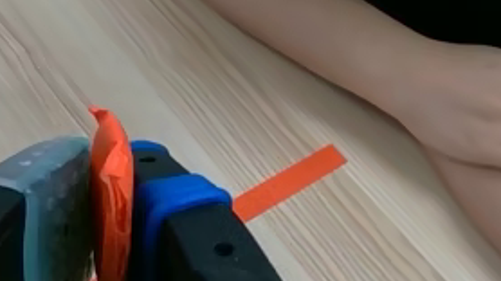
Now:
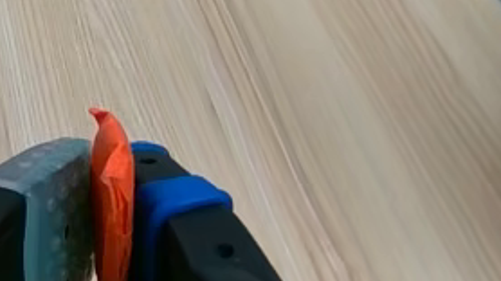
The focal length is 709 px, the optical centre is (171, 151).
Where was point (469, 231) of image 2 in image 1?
[115, 10]
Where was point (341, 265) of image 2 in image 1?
[22, 49]
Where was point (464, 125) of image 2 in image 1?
out of view
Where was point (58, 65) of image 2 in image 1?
out of view
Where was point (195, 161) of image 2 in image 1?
out of view
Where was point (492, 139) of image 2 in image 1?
out of view
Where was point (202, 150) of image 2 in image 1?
out of view
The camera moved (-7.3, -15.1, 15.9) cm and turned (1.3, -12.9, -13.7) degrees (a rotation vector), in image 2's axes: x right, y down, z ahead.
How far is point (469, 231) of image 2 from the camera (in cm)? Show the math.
Same point in image 1: (115, 10)
Lens distortion: small
Without the rotation = (115, 10) rotated by (-1.3, 12.9, 13.7) degrees = (307, 35)
Disparity in y = 35 - 231 = -196 px
Pixels from centre = 35 - 151 = -116 px
Depth = (focal length * move down - pixels from centre * move ahead) / disparity = (709 * (-15.1) - (-116) * 15.9) / (-196) = (-10705.9 - (-1844.4)) / (-196) = -8861.5 / (-196) = 45.2 cm
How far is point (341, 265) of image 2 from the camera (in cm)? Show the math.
Same point in image 1: (22, 49)
Lens distortion: small
Without the rotation = (22, 49) rotated by (-1.3, 12.9, 13.7) degrees = (208, 54)
Disparity in y = 54 - 265 = -211 px
Pixels from centre = 54 - 151 = -97 px
Depth = (focal length * move down - pixels from centre * move ahead) / disparity = (709 * (-15.1) - (-97) * 15.9) / (-211) = (-10705.9 - (-1542.3)) / (-211) = -9163.6 / (-211) = 43.4 cm
